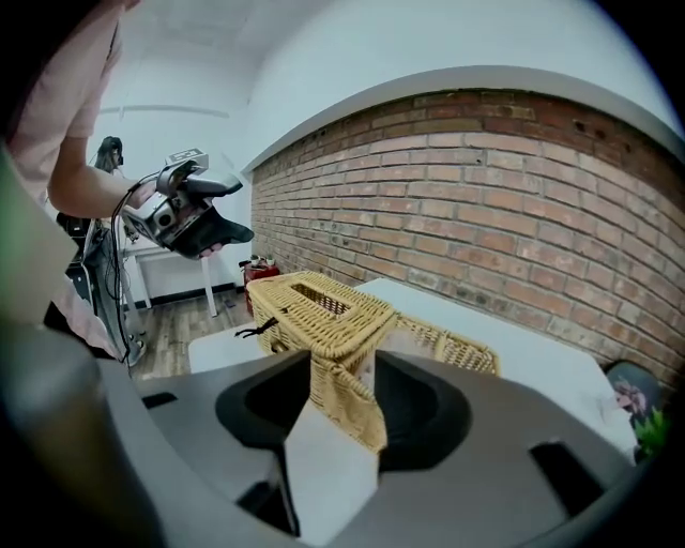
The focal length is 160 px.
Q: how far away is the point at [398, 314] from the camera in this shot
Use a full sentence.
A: The point at [398, 314] sits 0.197 m from the camera.
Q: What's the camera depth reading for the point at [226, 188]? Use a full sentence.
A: In camera coordinates, the point at [226, 188] has a depth of 0.145 m.
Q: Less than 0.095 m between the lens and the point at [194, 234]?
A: no
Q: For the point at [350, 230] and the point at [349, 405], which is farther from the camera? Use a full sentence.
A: Of the two, the point at [350, 230] and the point at [349, 405], the farther is the point at [350, 230].
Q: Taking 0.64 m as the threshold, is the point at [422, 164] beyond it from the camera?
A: no
